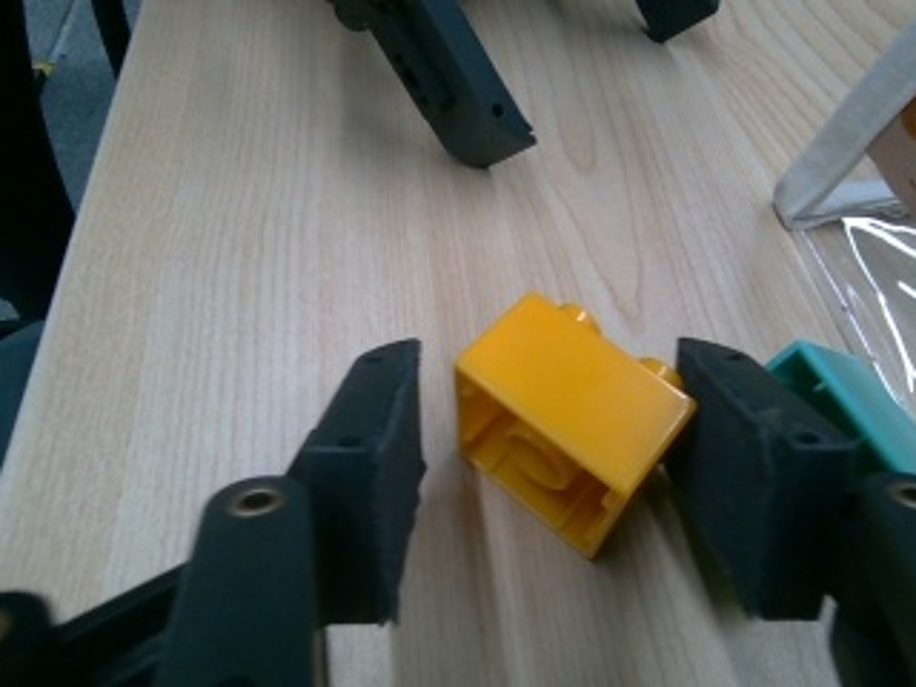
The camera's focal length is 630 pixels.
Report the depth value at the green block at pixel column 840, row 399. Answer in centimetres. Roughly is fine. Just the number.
9
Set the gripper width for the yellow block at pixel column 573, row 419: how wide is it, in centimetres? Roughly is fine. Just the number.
3
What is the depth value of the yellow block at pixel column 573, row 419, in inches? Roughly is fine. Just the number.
3
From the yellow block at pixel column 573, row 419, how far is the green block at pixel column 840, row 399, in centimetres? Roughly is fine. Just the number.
4
